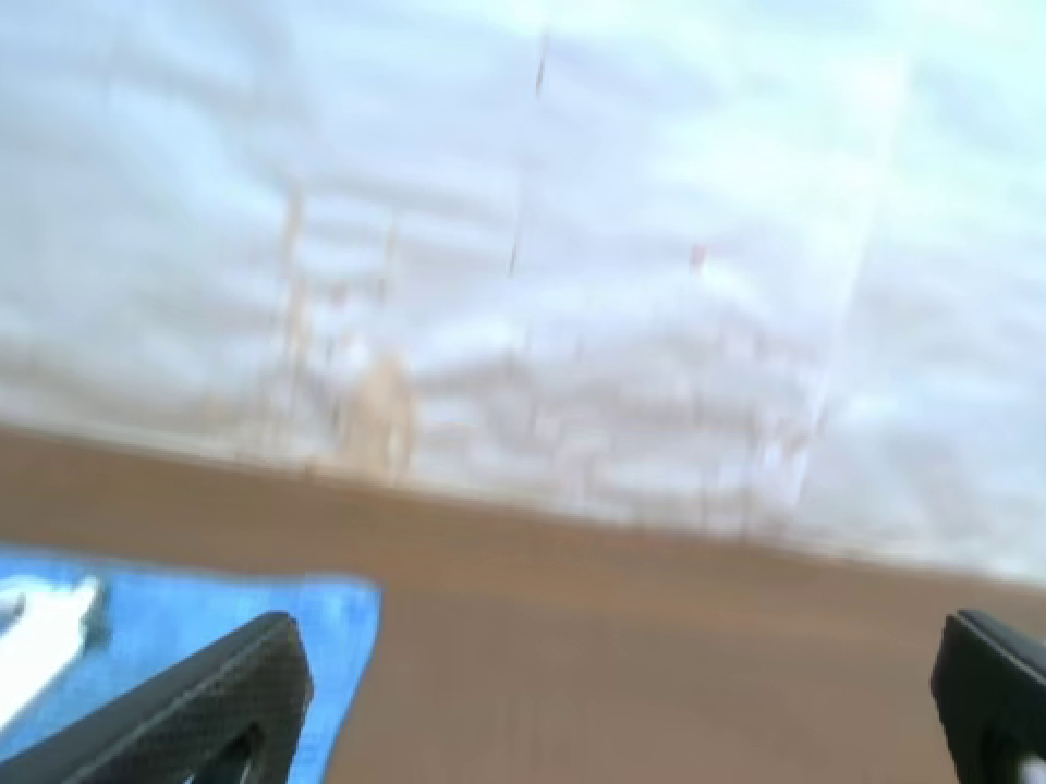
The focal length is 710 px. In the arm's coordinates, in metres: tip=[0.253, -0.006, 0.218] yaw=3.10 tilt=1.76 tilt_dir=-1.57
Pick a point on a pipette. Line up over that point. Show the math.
Pipette: pixel (9, 654)
Where the gripper would land: below the image
Gap right in the image ≈ -0.259 m
Gap up in the image ≈ 0.187 m
Image right, in the arm's axes = (cos(yaw), sin(yaw)) = (cos(3.10), sin(3.10)) = (-0.999, 0.042)
Image up, in the arm's axes = (-sin(yaw), cos(yaw)) = (-0.042, -0.999)
Move = gap right * image right + gap up * image up = -0.259 * (-0.999, 0.042) + 0.187 * (-0.042, -0.999) = (0.251, -0.198) m
New position = tip + move = (0.253, -0.006) + (0.251, -0.198) = (0.504, -0.204) m
Length of the move = sqrt(0.251^2 + (-0.198)^2) = 0.320 m
Lined up to begin with (within 0.02 m)? 0.320 >= 0.02, so no
